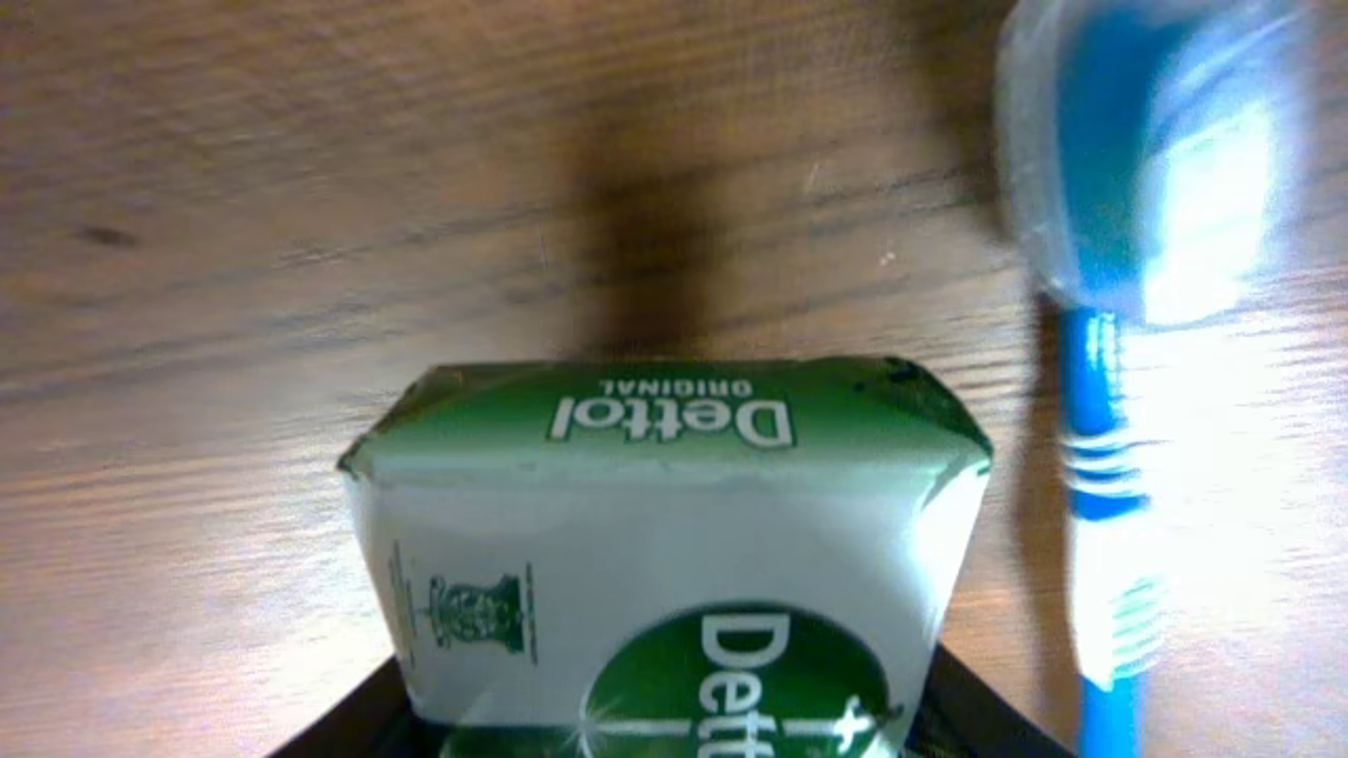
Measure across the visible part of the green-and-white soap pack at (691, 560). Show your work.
True span ≈ 5.3 cm
Edges: (369, 566), (961, 555)
Apparent span = √((961 - 369)² + (566 - 555)²) = 592 px
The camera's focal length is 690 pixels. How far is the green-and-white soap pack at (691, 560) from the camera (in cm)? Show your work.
Depth = focal length × true span / apparent span = 690 × 5.3 / 592 = 6.2 cm
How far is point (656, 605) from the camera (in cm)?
6.2
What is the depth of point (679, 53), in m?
0.08
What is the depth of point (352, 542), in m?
0.11
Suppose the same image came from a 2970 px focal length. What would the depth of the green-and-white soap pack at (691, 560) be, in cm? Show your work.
Depth = focal length × true span / apparent span = 2970 × 5.3 / 592 = 26.6 cm
